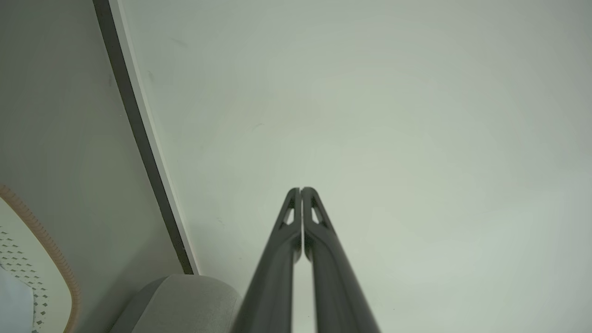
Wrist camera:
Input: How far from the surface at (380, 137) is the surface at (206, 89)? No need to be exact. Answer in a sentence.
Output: The segment joining the surface at (206, 89) and the surface at (380, 137) has a length of 48 cm.
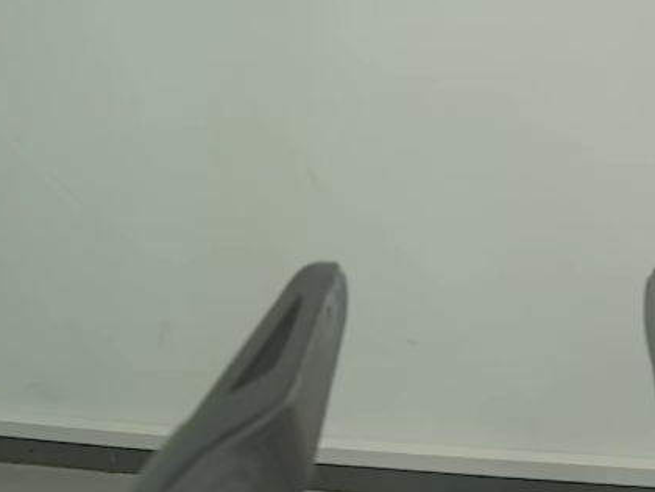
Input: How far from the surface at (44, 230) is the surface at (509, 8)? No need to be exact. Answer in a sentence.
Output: The segment joining the surface at (509, 8) and the surface at (44, 230) has a length of 53 cm.
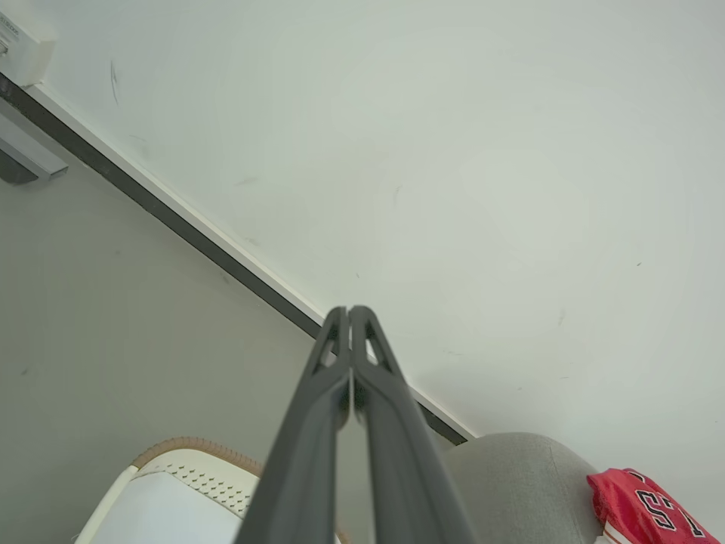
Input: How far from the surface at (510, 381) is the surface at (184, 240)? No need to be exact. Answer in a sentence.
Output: The segment joining the surface at (184, 240) and the surface at (510, 381) has a length of 77 cm.
